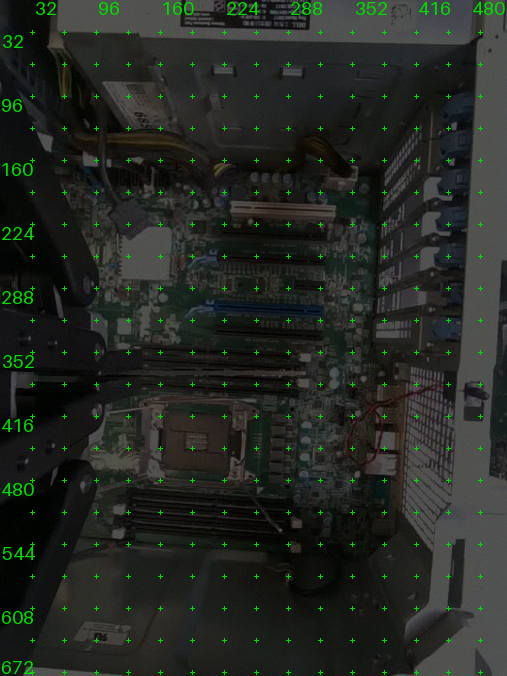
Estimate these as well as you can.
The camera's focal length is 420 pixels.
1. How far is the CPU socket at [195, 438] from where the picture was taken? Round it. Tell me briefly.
Maybe 35 centimetres.
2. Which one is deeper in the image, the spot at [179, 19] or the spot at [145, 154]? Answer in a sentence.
The spot at [145, 154], it's more distant.
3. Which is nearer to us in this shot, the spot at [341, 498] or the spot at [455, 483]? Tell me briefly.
The spot at [455, 483], I think.
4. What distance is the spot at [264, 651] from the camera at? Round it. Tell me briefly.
Looks like 25 centimetres.
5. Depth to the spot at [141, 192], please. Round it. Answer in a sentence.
That's 35 centimetres.
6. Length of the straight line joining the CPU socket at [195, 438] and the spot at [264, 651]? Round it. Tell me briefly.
About 16 centimetres, straight-line.
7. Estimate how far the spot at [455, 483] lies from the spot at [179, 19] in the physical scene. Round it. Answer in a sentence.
My estimate is 27 centimetres.
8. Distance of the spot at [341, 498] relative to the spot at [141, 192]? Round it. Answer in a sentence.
It's about 31 centimetres.
